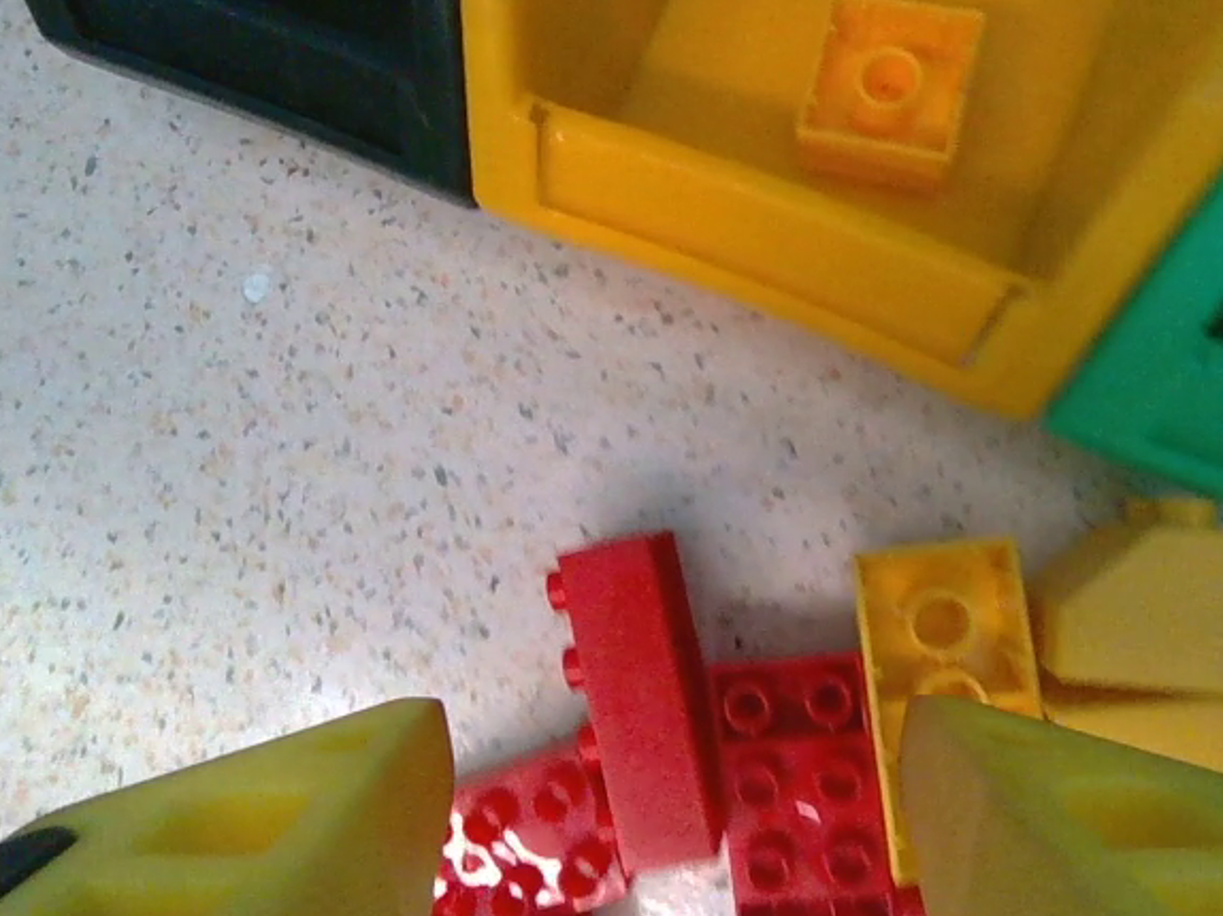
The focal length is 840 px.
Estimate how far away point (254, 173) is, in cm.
22.1
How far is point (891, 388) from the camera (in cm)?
18.9
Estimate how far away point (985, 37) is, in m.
0.188
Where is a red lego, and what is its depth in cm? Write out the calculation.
Pixel: (638, 667)
Opposite edges: (606, 543), (677, 863)
Apparent size = sqrt((677 - 606)**2 + (863 - 543)**2) = 328 px
True size ~ 6.2 cm
Distance = focal length * true size / apparent size = 840 * 6.2 / 328 = 15.9 cm
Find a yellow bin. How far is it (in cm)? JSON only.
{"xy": [661, 60], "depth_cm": 19.9}
